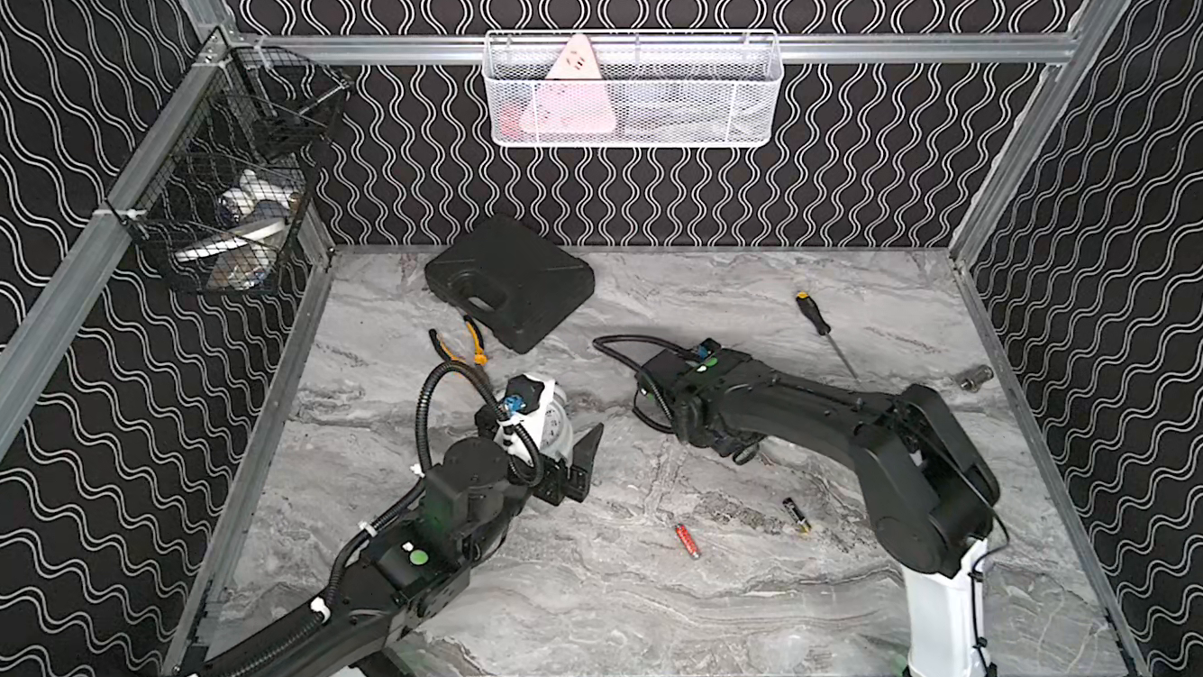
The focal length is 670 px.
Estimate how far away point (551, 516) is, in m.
0.92
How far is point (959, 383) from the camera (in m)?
1.04
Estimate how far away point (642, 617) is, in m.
0.84
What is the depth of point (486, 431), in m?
0.72
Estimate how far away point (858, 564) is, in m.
0.88
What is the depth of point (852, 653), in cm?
81.4
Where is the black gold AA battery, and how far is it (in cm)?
(803, 525), 90.1 cm
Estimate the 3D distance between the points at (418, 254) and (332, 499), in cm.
47.4
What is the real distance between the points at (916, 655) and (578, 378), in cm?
58.7
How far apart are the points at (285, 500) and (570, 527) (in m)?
0.40
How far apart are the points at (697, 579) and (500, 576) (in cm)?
25.4
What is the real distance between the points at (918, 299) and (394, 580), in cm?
96.9
